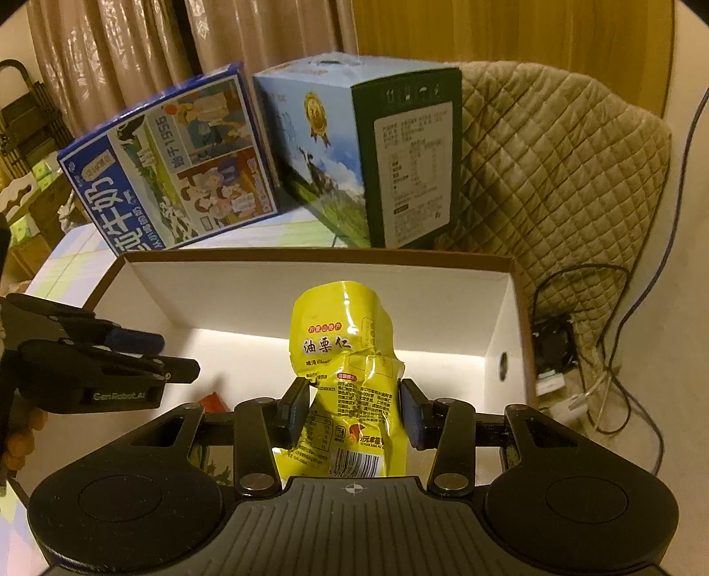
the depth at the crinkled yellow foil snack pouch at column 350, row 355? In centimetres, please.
From the viewpoint of this photo, the crinkled yellow foil snack pouch at column 350, row 355 is 13.4 cm away.

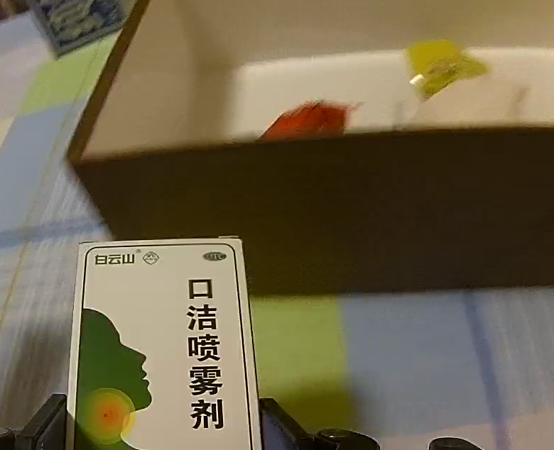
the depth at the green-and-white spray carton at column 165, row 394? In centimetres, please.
From the viewpoint of this photo, the green-and-white spray carton at column 165, row 394 is 12.9 cm away.

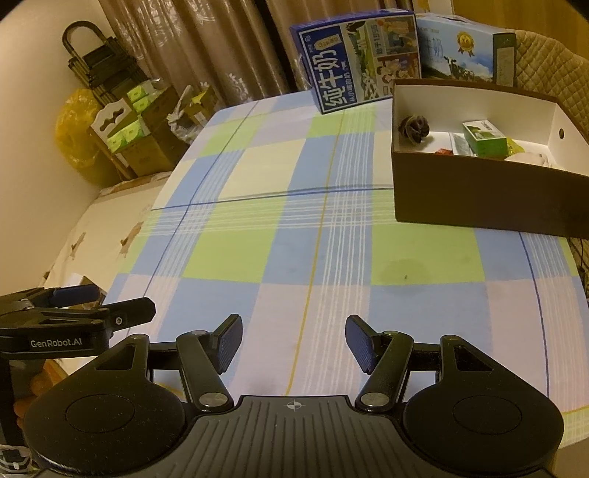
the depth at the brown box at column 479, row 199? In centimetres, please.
From the viewpoint of this photo, the brown box at column 479, row 199 is 28.0 cm away.

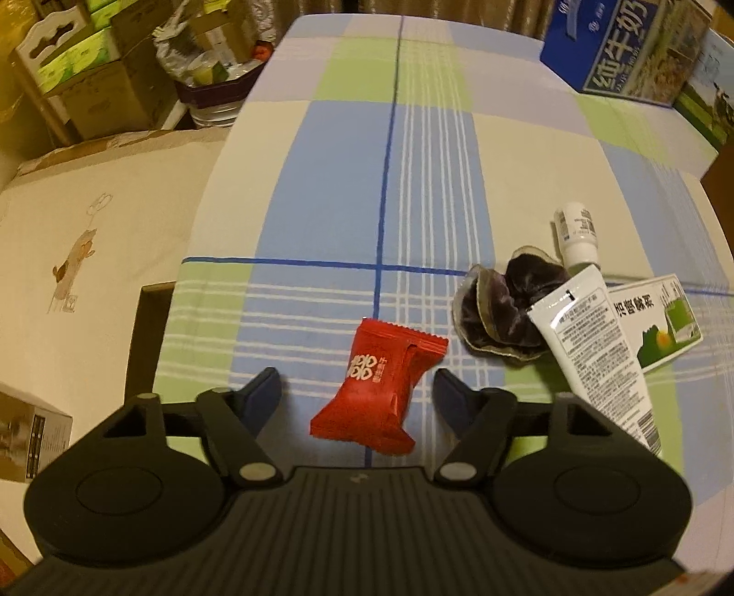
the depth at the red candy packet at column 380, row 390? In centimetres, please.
From the viewpoint of this photo, the red candy packet at column 380, row 390 is 14.4 cm away.

